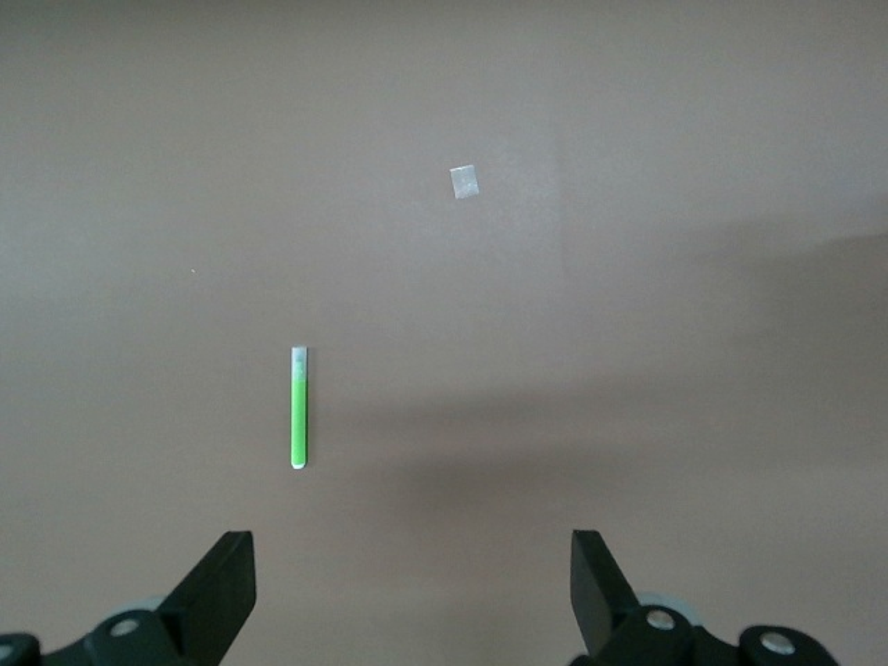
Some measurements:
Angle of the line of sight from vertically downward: 9 deg
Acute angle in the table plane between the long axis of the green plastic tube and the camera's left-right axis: 88 deg
